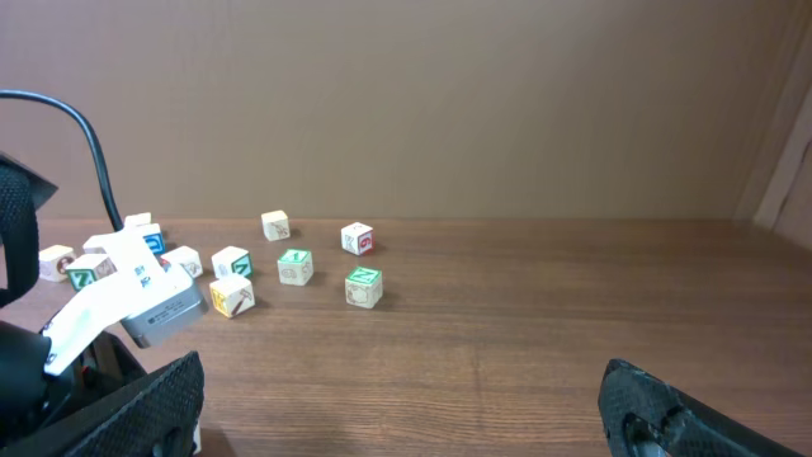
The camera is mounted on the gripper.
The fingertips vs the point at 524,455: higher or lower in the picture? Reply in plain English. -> In the picture, the fingertips appear higher than the point at 524,455.
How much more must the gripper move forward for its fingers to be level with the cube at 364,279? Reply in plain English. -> Measured along the approach axis, the fingertips are short of the cube at 364,279 by 29.2 centimeters.
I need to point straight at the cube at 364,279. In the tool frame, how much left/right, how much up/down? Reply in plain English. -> In the gripper's own frame, pointing the fingers straight at the cube at 364,279 calls for a shift of 4.0 centimeters to the left and 15.4 centimeters down.
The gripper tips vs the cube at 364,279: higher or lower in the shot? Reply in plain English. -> In the shot, the gripper tips appear lower than the cube at 364,279.
